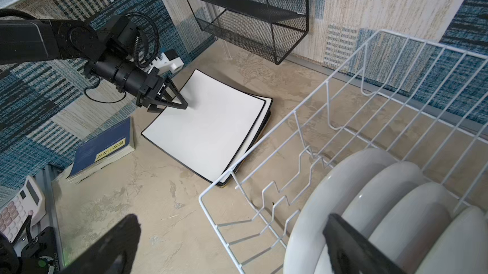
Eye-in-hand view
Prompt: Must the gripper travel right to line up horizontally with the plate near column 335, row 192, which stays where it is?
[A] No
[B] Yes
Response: [B] Yes

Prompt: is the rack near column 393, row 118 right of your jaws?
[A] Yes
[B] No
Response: [A] Yes

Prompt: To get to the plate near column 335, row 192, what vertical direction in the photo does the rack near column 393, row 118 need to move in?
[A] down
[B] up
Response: [A] down

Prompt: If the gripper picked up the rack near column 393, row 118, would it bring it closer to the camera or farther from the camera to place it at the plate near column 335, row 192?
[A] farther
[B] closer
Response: [B] closer

